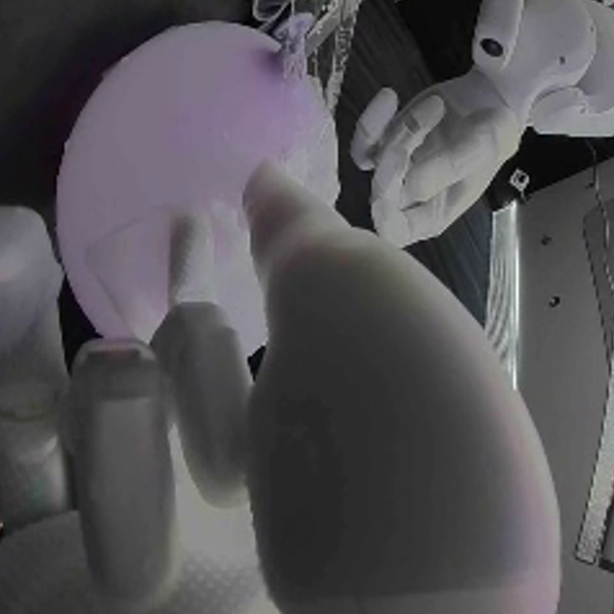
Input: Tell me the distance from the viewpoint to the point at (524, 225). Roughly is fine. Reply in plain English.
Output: The point at (524, 225) sits 244 cm from the camera.
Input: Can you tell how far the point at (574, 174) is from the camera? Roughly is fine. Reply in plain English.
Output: The z-distance from the camera to the point at (574, 174) is 228 cm.
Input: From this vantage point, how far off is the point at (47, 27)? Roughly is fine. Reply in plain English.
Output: Seen from the camera, the point at (47, 27) lies at a depth of 9 cm.
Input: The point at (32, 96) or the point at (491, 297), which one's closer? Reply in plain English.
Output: In the depth comparison of the point at (491, 297) and the point at (32, 96), the closer one is the point at (32, 96).
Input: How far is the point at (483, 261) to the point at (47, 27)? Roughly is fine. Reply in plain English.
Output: The distance from the point at (483, 261) to the point at (47, 27) is 262 cm.
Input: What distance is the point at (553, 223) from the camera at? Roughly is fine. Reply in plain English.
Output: The image puts the point at (553, 223) at a depth of 220 cm.
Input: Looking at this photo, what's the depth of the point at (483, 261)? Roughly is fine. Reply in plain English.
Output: The distance from the camera to the point at (483, 261) is 232 cm.
